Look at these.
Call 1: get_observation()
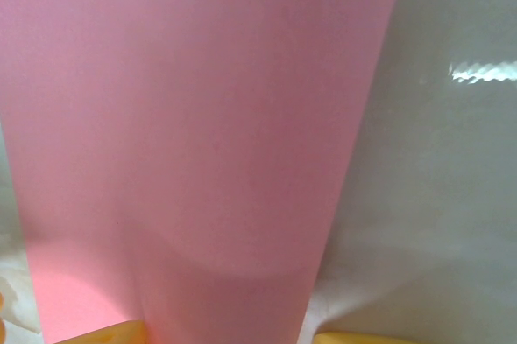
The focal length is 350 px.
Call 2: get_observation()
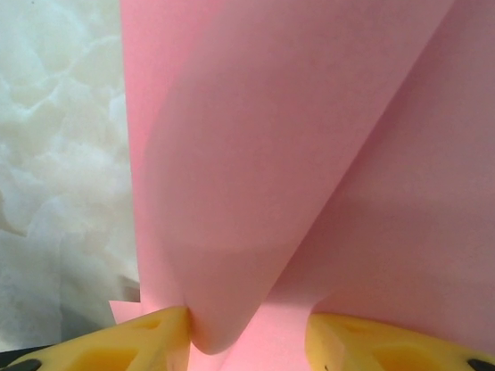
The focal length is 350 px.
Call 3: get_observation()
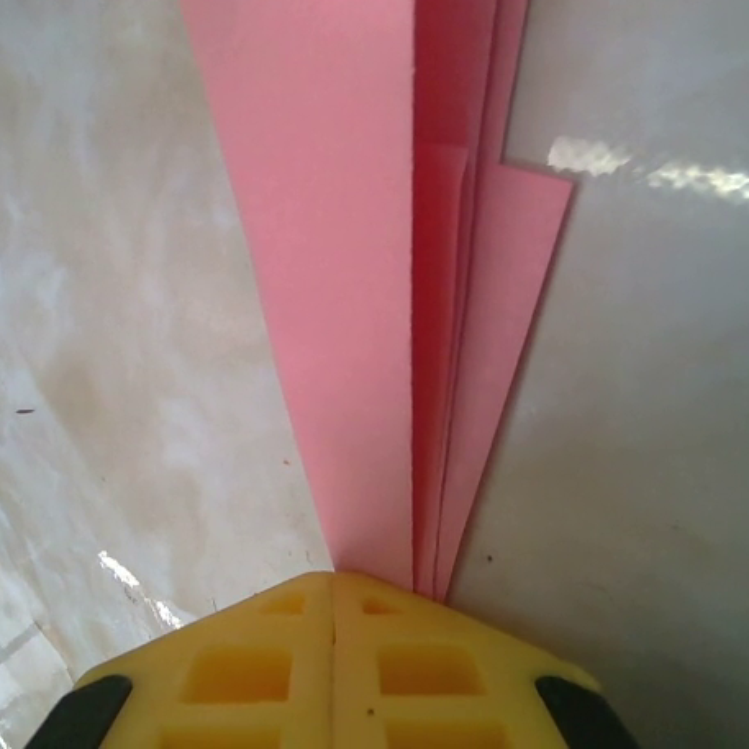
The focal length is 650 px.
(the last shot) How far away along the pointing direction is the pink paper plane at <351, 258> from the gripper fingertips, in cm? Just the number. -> 0.8
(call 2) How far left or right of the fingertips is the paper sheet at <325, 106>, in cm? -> right 1.2
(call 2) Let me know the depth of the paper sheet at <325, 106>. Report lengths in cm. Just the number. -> 6.5
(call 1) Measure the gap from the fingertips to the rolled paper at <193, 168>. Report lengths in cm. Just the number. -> 5.2
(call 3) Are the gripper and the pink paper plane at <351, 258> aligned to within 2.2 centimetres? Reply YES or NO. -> NO.
